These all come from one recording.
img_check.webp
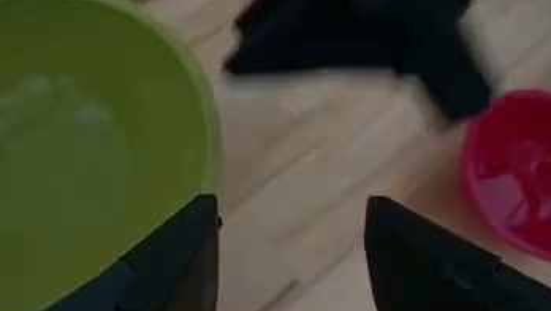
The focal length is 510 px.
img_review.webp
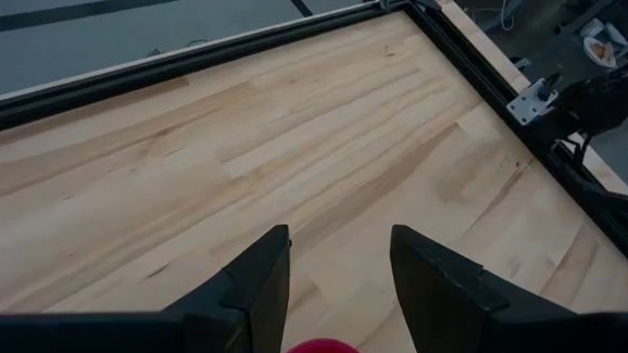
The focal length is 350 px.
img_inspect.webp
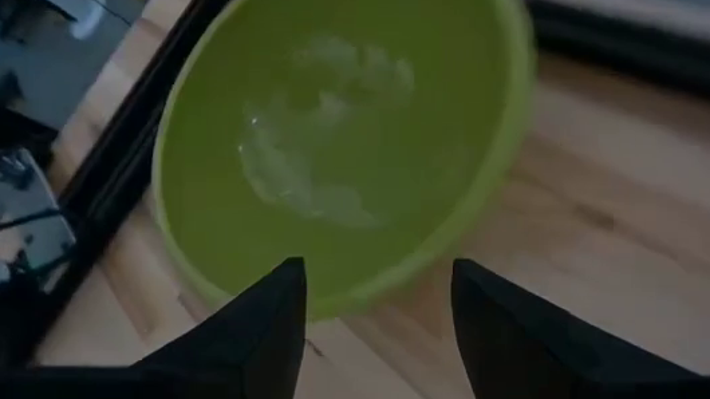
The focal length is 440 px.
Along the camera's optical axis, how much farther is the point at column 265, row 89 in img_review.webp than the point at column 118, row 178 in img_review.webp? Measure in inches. I'd say 5.1 in.
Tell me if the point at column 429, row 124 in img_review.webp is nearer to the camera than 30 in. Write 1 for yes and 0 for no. 1
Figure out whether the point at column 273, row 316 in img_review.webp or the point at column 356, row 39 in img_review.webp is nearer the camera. Closer: the point at column 273, row 316 in img_review.webp
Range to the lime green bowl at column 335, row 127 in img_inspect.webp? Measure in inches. I'd estimate 10.2 in.
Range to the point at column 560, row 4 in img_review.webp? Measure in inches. About 131.7 in.
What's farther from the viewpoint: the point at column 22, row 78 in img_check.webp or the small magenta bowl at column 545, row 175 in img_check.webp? The small magenta bowl at column 545, row 175 in img_check.webp, it's more distant.
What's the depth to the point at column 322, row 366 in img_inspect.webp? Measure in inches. It's about 9.2 in away.
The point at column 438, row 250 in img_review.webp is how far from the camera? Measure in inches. Maybe 3.4 in.
